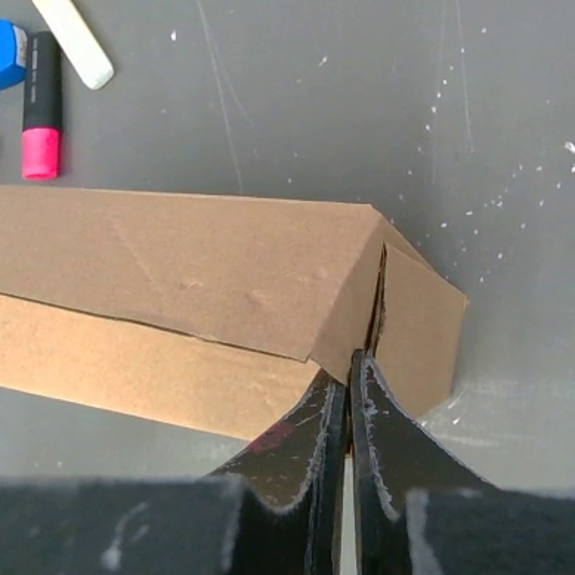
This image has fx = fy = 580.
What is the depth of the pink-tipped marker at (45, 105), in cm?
39.2
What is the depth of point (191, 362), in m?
0.16
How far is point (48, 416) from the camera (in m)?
0.41
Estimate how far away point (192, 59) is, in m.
0.39
